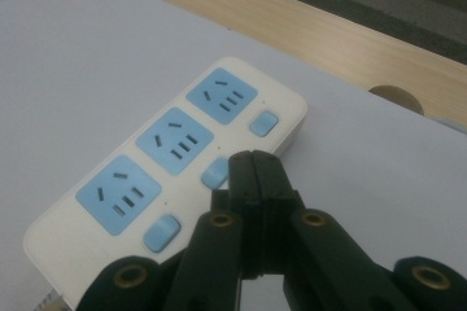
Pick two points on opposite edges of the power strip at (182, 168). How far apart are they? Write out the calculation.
Actual size ≈ 16.6 cm
Endpoints: (52, 284), (279, 83)
Size in pixels = √((279 − 52)² + (284 − 83)²) = 303 px
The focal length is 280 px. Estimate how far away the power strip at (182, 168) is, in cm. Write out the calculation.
Distance = focal length × actual size ÷ size in pixels = 280 × 16.6 ÷ 303 = 15.3 cm
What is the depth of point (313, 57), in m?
0.266
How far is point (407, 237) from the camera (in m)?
0.170
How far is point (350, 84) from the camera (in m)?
0.221
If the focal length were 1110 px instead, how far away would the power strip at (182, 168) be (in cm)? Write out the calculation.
Distance = focal length × actual size ÷ size in pixels = 1110 × 16.6 ÷ 303 = 60.8 cm
